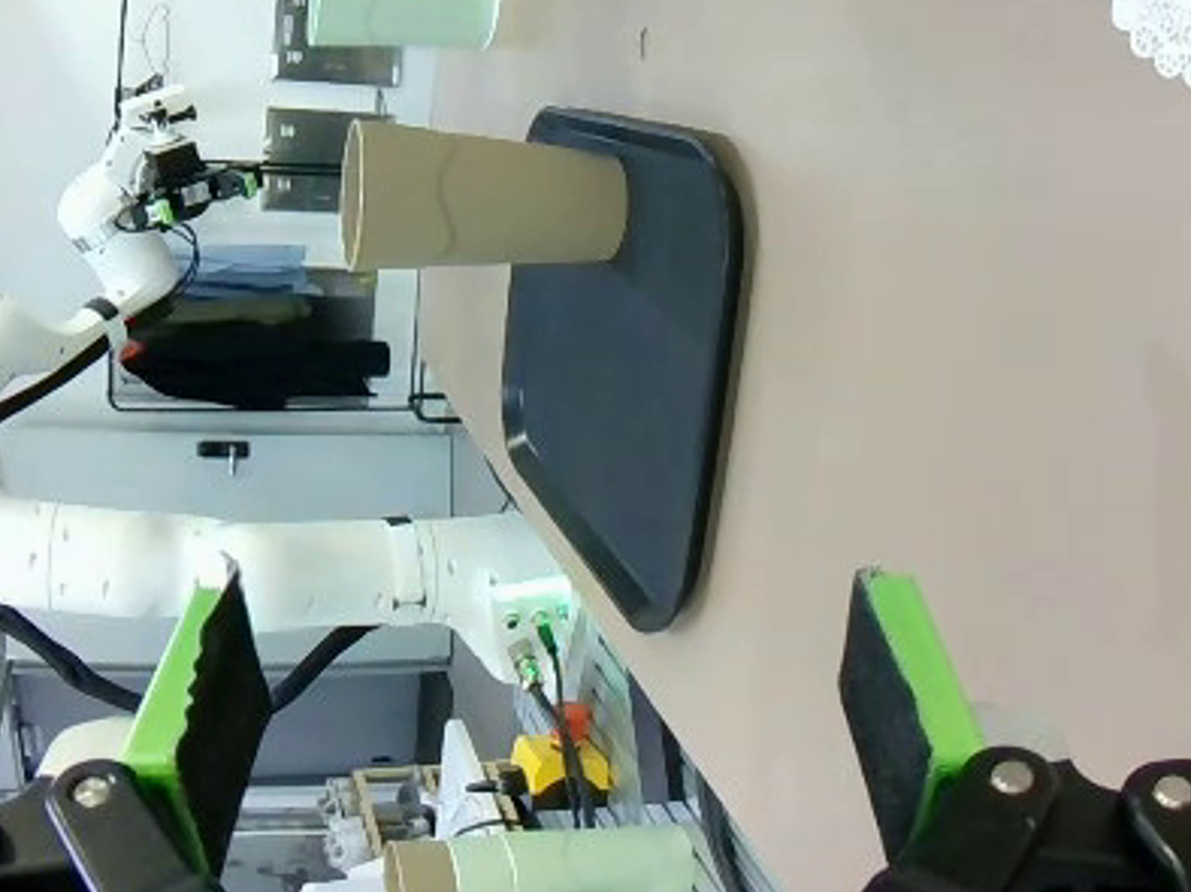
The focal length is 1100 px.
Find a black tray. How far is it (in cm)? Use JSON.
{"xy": [615, 346], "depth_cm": 63.7}
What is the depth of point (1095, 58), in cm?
28.8
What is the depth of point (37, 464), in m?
4.223
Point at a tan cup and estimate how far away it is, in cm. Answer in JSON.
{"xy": [433, 195], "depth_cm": 58.8}
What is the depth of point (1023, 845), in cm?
8.2
